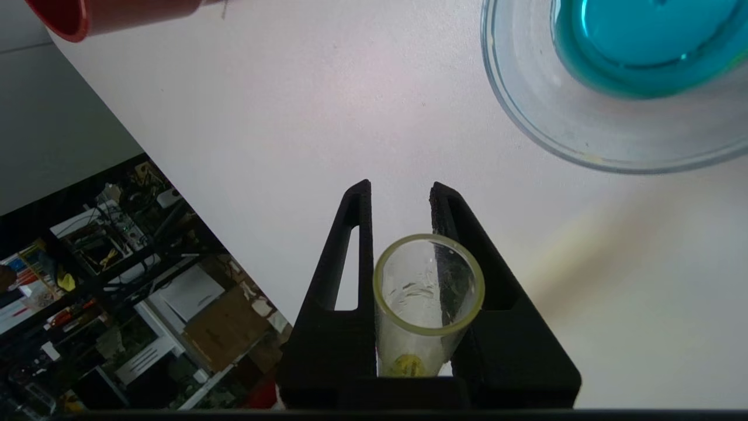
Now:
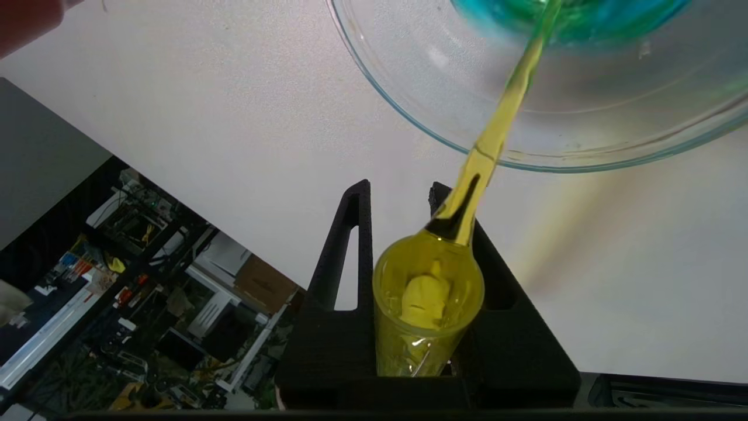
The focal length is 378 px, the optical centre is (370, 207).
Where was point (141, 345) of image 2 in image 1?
[52, 383]
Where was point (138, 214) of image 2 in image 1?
[105, 236]
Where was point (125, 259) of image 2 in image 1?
[78, 278]
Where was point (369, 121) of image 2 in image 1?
[437, 144]
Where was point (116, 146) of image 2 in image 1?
[153, 143]
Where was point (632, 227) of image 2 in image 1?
[654, 266]
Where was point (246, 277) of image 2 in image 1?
[199, 326]
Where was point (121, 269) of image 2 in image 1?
[71, 287]
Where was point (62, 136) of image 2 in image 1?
[84, 131]
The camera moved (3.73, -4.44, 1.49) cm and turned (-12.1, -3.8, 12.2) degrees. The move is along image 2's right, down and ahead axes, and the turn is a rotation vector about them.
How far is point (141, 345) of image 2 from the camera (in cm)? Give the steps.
In image 1: (52, 383)
Lens distortion: small
Without the rotation = (52, 383) rotated by (12.1, 3.8, -12.2) degrees = (146, 339)
Parallax in y = 339 - 345 = -6 px, too small to triangulate
Estimated depth ~ 230.1 cm
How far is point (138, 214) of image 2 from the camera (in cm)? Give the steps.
In image 1: (105, 236)
Lens distortion: small
Without the rotation = (105, 236) rotated by (12.1, 3.8, -12.2) degrees = (146, 207)
Parallax in x = 146 - 138 = 8 px, too small to triangulate
Estimated depth ~ 253.3 cm
